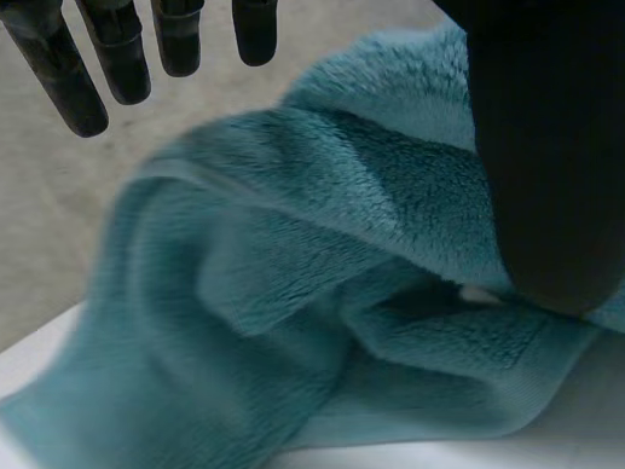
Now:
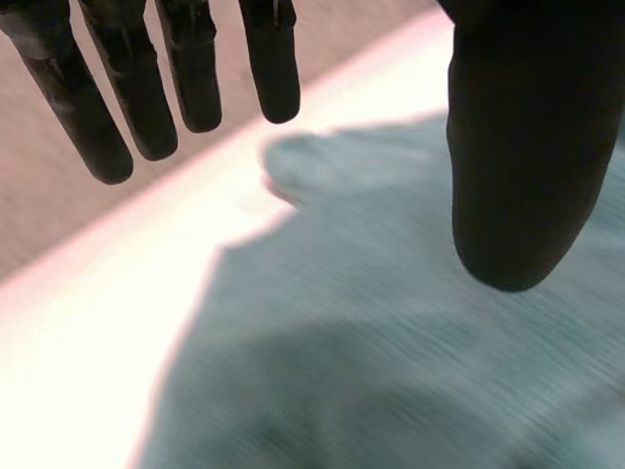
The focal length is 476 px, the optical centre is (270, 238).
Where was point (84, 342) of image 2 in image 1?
out of view
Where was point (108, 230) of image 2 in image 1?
[21, 361]
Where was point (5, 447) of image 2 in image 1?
out of view
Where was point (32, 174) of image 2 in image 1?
out of view
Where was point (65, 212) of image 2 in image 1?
out of view
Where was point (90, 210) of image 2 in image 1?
out of view
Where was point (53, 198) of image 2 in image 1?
out of view
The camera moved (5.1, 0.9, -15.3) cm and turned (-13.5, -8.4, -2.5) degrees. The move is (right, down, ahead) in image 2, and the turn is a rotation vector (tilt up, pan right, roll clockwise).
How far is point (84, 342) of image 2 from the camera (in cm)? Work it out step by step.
Same point in image 1: out of view, so can't triangulate
Depth: about 48.0 cm
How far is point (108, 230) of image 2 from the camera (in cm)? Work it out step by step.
Same point in image 1: (21, 361)
Lens distortion: small
Corrected for the turn = (21, 361) rotated by (13.5, 8.4, 2.5) degrees = (108, 234)
Disparity in y = 234 - 230 = 4 px, too small to triangulate
Depth: about 70.2 cm
